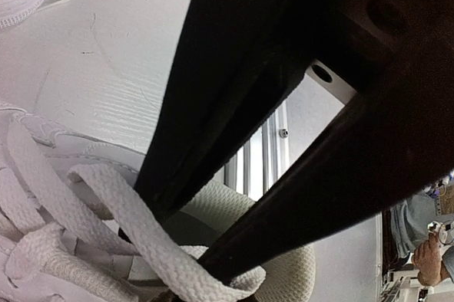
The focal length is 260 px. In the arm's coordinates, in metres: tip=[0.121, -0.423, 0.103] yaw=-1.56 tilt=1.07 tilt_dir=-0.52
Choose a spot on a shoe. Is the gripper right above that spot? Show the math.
Shoe: pixel (37, 248)
Where the gripper would land: (122, 237)
Error right in the picture ≈ -0.066 m
Error up in the picture ≈ 0.001 m
Picture right, in the arm's axes = (cos(yaw), sin(yaw)) = (cos(-1.56), sin(-1.56)) = (0.011, -1.000)
Picture up, in the arm's axes = (-sin(yaw), cos(yaw)) = (1.000, 0.011)
Move = error right × picture right + error up × picture up = -0.066 × (0.011, -1.000) + 0.001 × (1.000, 0.011) = (0.000, 0.066) m
Target = tip + move = (0.121, -0.423) + (0.000, 0.066) = (0.121, -0.357) m
Length of the move = √(0.000² + 0.066²) = 0.066 m
Lined up (within 0.02 m)? 0.066 ≥ 0.02, so no
